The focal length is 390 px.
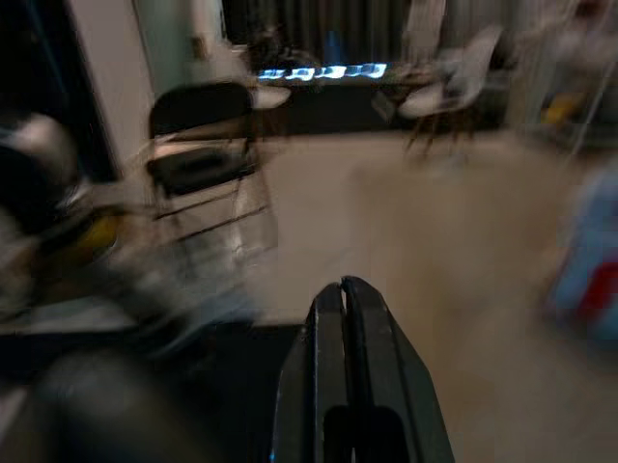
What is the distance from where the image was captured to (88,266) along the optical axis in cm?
34.3

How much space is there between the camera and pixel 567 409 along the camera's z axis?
0.960m

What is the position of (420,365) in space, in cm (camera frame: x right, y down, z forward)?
(2.2, 2.7, 7.7)

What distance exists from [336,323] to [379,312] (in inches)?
0.41

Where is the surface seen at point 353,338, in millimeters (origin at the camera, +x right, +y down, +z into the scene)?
(9, 23, 83)

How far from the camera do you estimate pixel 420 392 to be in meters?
0.072

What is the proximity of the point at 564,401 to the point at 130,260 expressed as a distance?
3.541ft

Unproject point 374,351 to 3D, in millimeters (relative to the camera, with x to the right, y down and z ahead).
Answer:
(13, 25, 79)

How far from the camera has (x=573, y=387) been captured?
0.977 m

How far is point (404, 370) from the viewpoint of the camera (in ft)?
0.247

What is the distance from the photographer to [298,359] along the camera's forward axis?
0.079 meters

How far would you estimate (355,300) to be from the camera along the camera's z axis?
9.3cm

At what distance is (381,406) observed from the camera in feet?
0.227

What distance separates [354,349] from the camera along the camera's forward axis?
81mm
